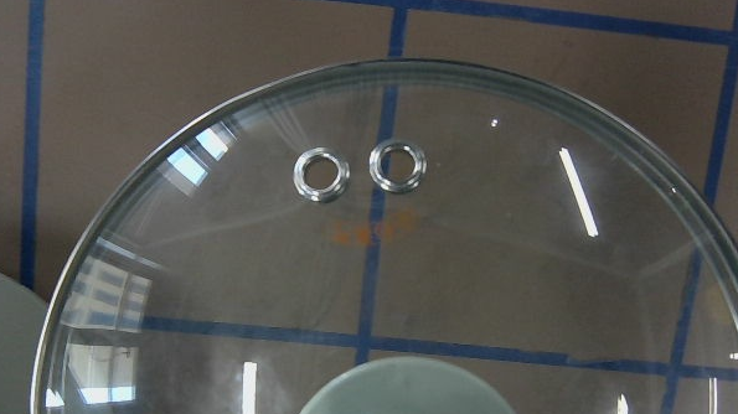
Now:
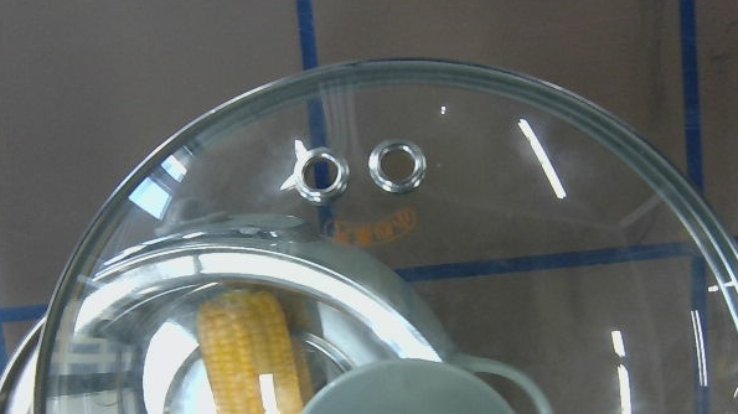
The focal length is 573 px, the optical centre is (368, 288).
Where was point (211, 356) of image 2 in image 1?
out of view
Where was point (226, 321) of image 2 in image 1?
out of view
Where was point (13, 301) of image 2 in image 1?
out of view
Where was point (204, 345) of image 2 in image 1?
out of view
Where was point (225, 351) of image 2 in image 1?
out of view
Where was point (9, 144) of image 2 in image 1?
out of view
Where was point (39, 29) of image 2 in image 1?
out of view
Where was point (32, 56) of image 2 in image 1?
out of view
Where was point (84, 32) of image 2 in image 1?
out of view
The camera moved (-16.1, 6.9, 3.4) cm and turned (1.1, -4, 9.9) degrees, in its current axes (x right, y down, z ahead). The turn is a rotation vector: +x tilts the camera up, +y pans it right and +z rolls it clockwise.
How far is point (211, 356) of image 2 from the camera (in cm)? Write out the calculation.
Match in image 1: out of view, so can't triangulate
Depth by eye ≈ 24.3 cm
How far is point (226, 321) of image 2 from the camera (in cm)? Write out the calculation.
Match in image 1: out of view, so can't triangulate
Depth by eye ≈ 24.2 cm
